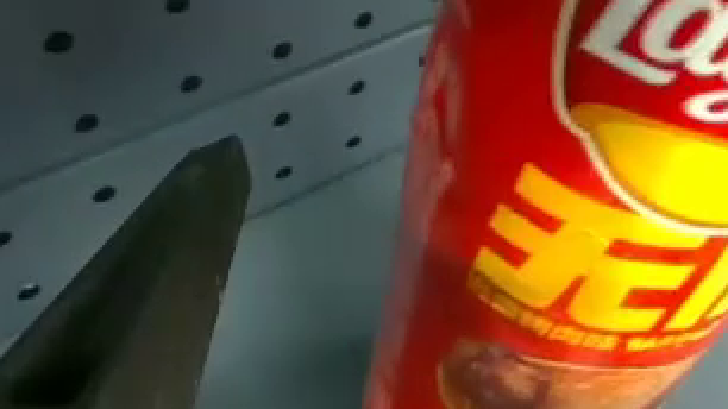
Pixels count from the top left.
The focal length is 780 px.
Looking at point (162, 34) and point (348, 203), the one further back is point (348, 203).
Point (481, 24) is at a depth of 7.5 centimetres.
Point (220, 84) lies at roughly 22.3 centimetres from the camera.
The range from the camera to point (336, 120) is 25.5 centimetres.
